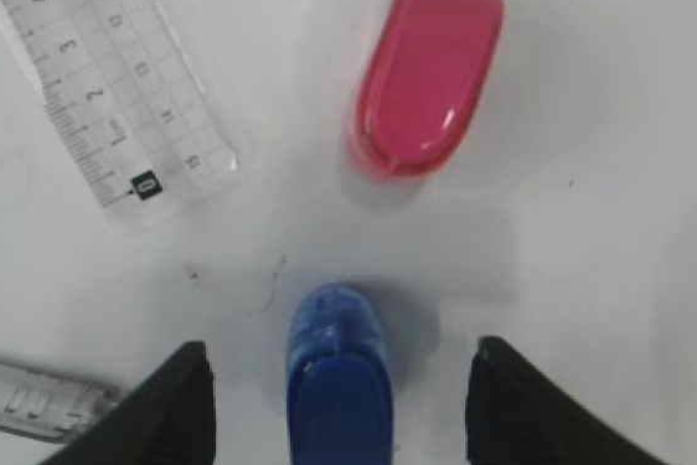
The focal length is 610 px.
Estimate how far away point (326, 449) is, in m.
0.112
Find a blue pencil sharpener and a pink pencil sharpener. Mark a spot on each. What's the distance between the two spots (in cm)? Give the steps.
Blue pencil sharpener: pixel (339, 394), depth ≈ 10.7 cm
Pink pencil sharpener: pixel (428, 72), depth ≈ 9.8 cm
Difference in the image plane ≈ 5.6 cm
Depth difference = 10.7 - 9.8 = 0.9 cm
Straight-line distance = √(difference in the image plane² + depth difference²) = √(5.6² + 0.9²) = 5.7 cm
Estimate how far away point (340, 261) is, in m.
0.139
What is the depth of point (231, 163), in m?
0.125
